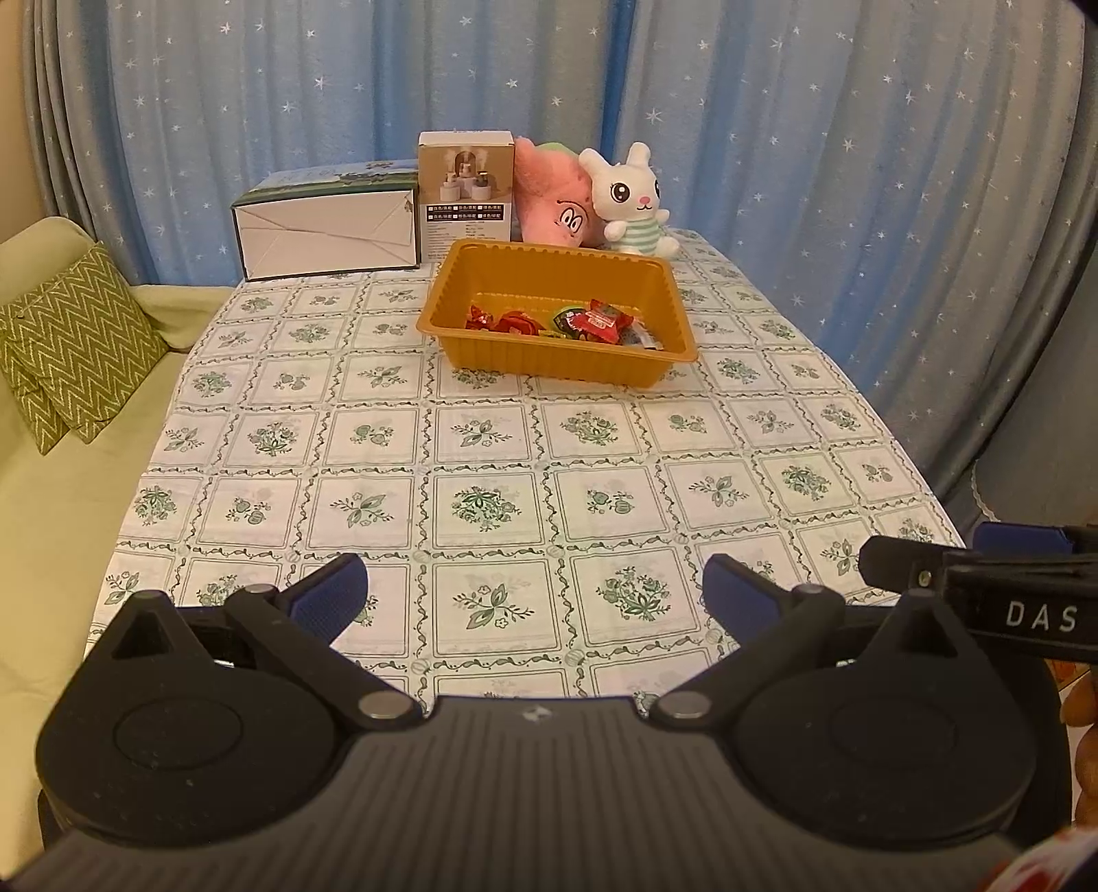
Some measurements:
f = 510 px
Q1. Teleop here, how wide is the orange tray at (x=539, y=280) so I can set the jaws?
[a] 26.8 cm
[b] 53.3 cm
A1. a

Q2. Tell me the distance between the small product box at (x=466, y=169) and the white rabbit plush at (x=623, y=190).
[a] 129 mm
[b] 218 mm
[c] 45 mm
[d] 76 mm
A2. b

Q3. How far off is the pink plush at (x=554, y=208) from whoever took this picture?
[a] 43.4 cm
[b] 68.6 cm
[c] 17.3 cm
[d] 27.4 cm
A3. b

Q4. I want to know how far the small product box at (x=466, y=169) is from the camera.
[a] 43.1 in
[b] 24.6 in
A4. b

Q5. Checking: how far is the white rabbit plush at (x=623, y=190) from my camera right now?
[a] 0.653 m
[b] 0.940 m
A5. a

